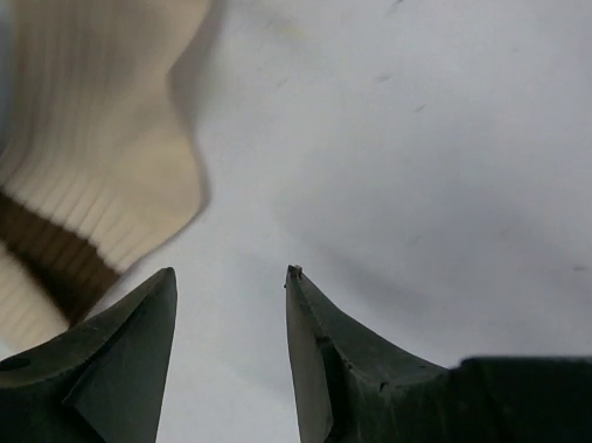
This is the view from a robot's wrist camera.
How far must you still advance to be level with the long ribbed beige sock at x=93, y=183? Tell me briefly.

Approx. 7.0 centimetres.

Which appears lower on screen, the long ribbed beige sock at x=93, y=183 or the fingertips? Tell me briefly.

In the 2D image, the fingertips appear lower than the long ribbed beige sock at x=93, y=183.

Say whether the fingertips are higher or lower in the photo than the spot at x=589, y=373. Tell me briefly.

The fingertips are higher in the photo.

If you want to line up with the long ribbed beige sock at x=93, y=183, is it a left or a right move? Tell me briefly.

Left, no doubt.

